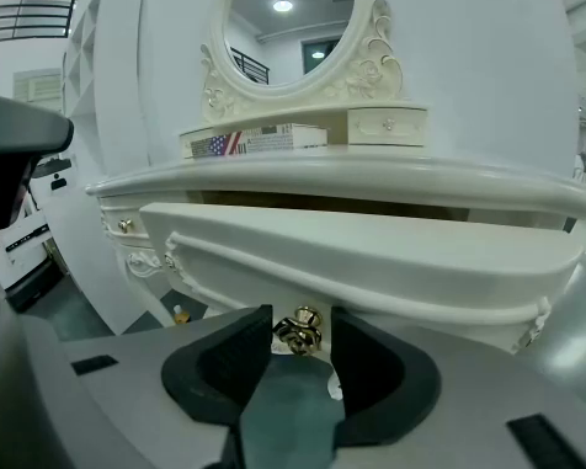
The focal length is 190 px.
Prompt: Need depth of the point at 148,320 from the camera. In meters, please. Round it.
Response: 0.61 m

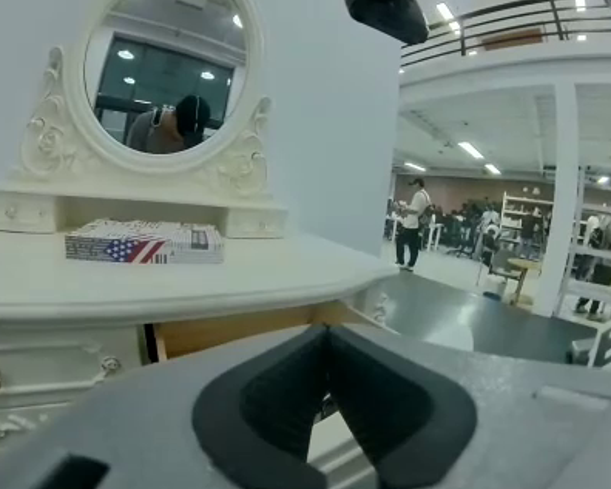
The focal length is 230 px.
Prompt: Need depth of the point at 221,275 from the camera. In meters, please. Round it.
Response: 0.34 m

